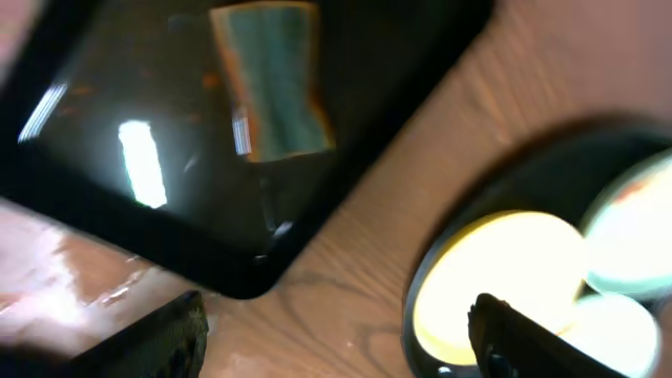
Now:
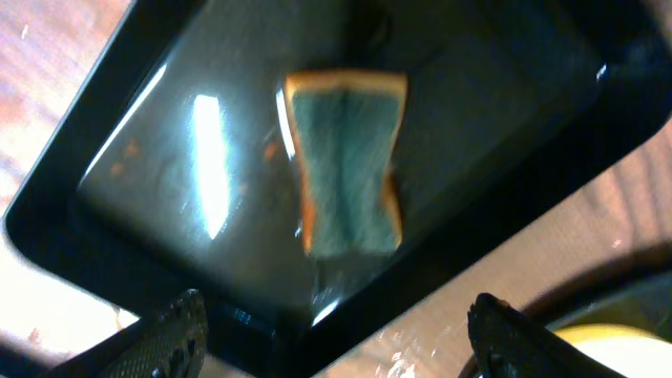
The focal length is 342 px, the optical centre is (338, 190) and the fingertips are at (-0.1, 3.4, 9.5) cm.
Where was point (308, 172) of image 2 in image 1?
[242, 86]
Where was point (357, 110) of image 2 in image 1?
[274, 24]
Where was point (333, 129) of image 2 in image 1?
[257, 43]
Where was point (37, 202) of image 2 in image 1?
out of view
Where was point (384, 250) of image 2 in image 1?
[318, 148]
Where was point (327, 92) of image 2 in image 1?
[246, 12]
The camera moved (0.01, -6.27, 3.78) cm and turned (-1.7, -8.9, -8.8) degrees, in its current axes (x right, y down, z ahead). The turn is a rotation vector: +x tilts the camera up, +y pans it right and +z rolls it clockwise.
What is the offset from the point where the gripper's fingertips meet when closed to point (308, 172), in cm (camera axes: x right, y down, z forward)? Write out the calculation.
Same point in image 1: (242, 86)
Lens distortion: small
Without the rotation = (242, 86) rotated by (1.7, 8.9, 8.8) degrees = (314, 69)
Disparity in y = 69 − 172 = -103 px
Pixels from centre = 69 − 190 = -121 px
Depth = (focal length × move down − pixels from centre × move ahead) / disparity = (342 × (-6.27) − (-121) × 3.78) / (-103) = (-2144.34 − (-457.38)) / (-103) = -1686.96 / (-103) = 16.4 cm
Right of the camera = (x − centre x) × depth / focal length = (308 − 338) × 16.4 / 342 = -1.4 cm
Down from the camera = (y − centre y) × depth / focal length = (172 − 190) × 16.4 / 342 = -0.9 cm
Offset = (right, down, depth) − fingertips = (-1.4, -0.9, 16.4) − (-0.1, 3.4, 9.5) = (-1.3, -4.3, 6.9) cm
Would closing now pinch that exact spot? no
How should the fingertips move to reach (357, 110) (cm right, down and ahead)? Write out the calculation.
Same point in image 1: (274, 24)
Lens distortion: small
Without the rotation = (274, 24) rotated by (1.7, 8.9, 8.8) degrees = (354, 9)
Disparity in y = 9 − 110 = -101 px
Pixels from centre = 9 − 190 = -181 px
Depth = (focal length × move down − pixels from centre × move ahead) / disparity = (342 × (-6.27) − (-181) × 3.78) / (-101) = (-2144.34 − (-684.18)) / (-101) = -1460.16 / (-101) = 14.5 cm
Right of the camera = (x − centre x) × depth / focal length = (357 − 338) × 14.5 / 342 = 0.8 cm
Down from the camera = (y − centre y) × depth / focal length = (110 − 190) × 14.5 / 342 = -3.4 cm
Offset = (right, down, depth) − fingertips = (0.8, -3.4, 14.5) − (-0.1, 3.4, 9.5) = (0.9, -6.8, 5.0) cm
Would closing now pinch that exact spot? no
